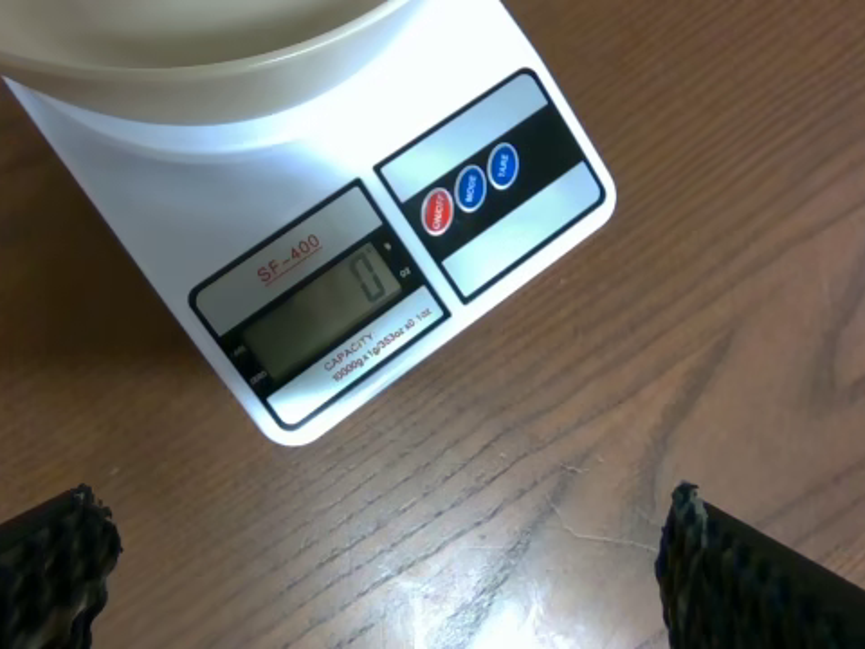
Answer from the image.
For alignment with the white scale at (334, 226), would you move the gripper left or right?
Left
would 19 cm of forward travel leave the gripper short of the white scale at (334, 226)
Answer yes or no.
No
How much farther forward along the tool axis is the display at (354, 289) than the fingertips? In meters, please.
About 0.107 m
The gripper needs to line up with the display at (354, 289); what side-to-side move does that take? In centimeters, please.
1.2 cm left
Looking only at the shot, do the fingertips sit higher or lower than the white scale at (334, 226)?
Lower
